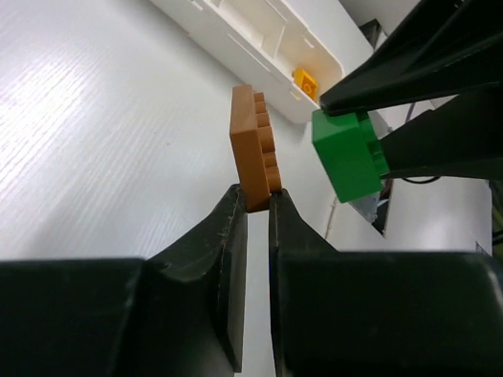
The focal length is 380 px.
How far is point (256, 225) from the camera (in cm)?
42.4
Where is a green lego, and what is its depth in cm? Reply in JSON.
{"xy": [344, 140], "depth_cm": 14.5}
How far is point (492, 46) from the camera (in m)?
0.120
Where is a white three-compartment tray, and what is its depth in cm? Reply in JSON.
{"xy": [266, 27], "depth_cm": 48.6}
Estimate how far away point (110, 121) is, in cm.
33.1
